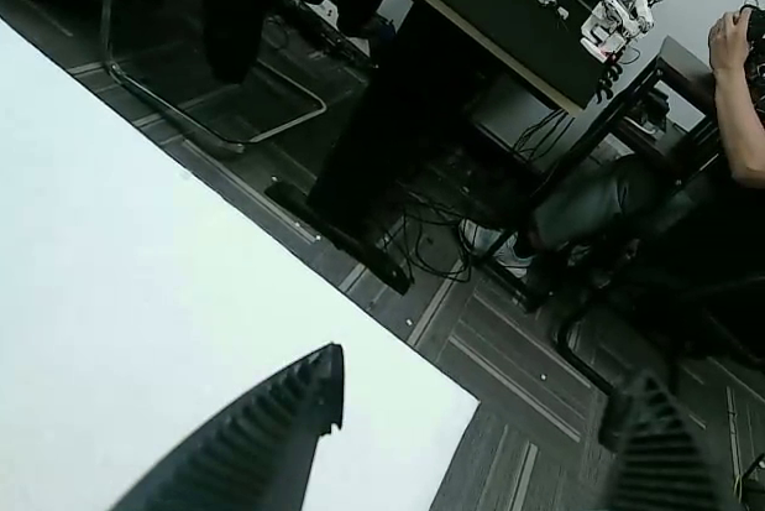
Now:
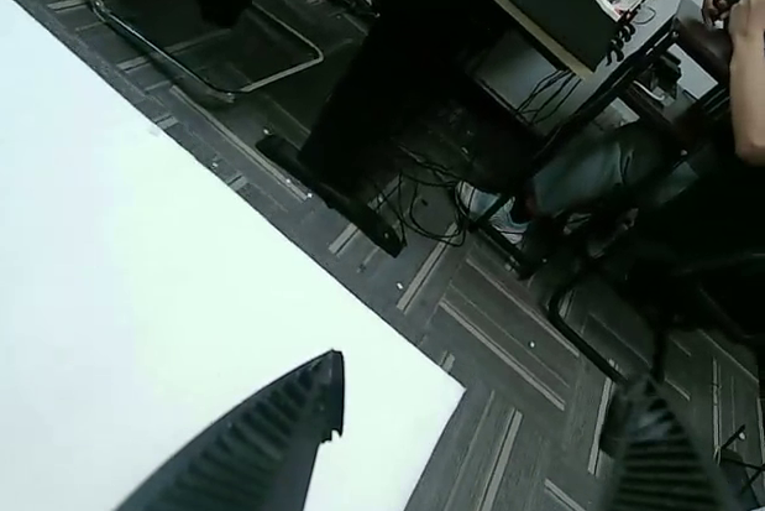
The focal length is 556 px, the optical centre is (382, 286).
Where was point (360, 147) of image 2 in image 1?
[365, 190]
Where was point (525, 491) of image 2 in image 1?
out of view
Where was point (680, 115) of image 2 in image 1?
[672, 147]
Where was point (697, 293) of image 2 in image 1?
[704, 319]
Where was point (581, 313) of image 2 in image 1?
[590, 344]
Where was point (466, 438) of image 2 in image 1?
[482, 472]
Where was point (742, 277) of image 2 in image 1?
[746, 301]
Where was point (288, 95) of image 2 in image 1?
[295, 145]
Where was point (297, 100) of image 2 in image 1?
[303, 149]
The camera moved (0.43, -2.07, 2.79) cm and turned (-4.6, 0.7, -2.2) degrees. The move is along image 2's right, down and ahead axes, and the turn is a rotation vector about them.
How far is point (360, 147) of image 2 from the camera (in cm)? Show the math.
Same point in image 1: (365, 190)
Lens distortion: small
With the camera's turn undone = (365, 190) rotated by (4.6, -0.7, 2.2) degrees = (362, 143)
Shift in y = 143 − 147 = -4 px, too small to triangulate
Depth ≈ 133.1 cm
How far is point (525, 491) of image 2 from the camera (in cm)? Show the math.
Same point in image 1: out of view, so can't triangulate
Depth ≈ 126.6 cm
